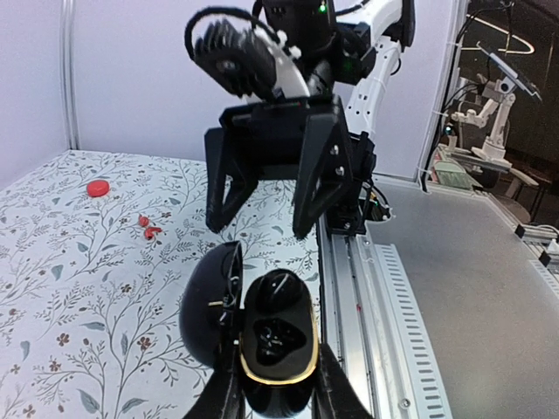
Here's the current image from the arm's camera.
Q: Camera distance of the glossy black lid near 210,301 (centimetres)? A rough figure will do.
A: 8 centimetres.
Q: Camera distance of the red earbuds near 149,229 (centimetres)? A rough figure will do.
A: 44 centimetres.
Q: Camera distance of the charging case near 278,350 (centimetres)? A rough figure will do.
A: 7 centimetres.
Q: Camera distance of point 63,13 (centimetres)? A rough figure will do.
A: 56 centimetres.
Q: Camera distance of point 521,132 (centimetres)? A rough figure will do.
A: 313 centimetres.
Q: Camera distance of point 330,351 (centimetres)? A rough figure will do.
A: 8 centimetres.
